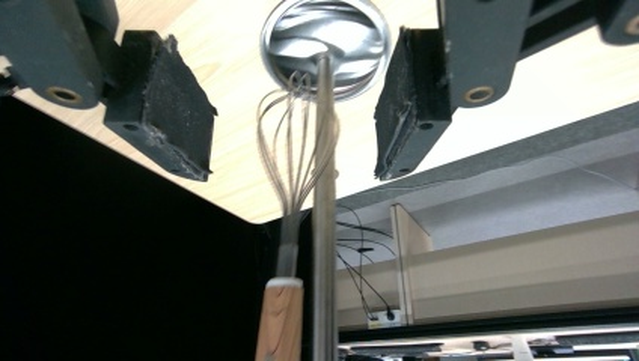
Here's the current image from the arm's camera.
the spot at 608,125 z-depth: 1.280 m
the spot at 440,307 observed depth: 1.464 m
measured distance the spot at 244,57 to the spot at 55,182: 0.699 m
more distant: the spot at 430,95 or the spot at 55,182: the spot at 55,182
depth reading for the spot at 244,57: 0.384 m
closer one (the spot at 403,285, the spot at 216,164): the spot at 216,164
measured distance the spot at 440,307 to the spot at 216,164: 1.303 m
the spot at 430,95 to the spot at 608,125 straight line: 1.657 m
